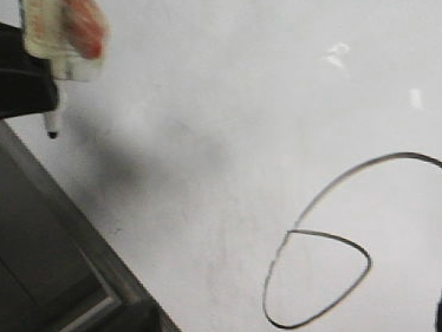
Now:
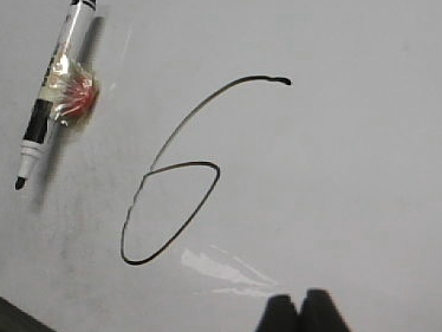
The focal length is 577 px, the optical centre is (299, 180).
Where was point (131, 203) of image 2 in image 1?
[274, 257]
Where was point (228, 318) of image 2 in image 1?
out of view
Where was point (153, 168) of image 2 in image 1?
[297, 226]
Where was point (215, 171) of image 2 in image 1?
[366, 260]
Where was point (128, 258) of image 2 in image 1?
[270, 316]
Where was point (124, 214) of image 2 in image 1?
[267, 266]
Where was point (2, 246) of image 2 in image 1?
[153, 246]
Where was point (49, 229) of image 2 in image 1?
[194, 249]
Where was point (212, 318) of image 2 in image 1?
out of view
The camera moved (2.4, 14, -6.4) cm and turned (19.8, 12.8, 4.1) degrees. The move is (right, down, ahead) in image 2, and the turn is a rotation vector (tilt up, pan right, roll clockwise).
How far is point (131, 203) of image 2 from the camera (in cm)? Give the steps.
Match in image 1: (274, 257)
Lens distortion: small
Corrected for the turn = (274, 257) rotated by (-19.8, -12.8, -4.1) degrees = (143, 494)
Disparity in y = 494 - 203 = 291 px
Pixels from centre = 494 - 180 = 314 px
Depth = (focal length * move down - pixels from centre * move ahead) / disparity = (577 * 14 - 314 * (-6.4)) / 291 = (8078 - (-2009.6)) / 291 = 10087.6 / 291 = 34.7 cm
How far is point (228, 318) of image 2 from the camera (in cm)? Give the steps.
Match in image 1: out of view, so can't triangulate
Depth: about 29.0 cm
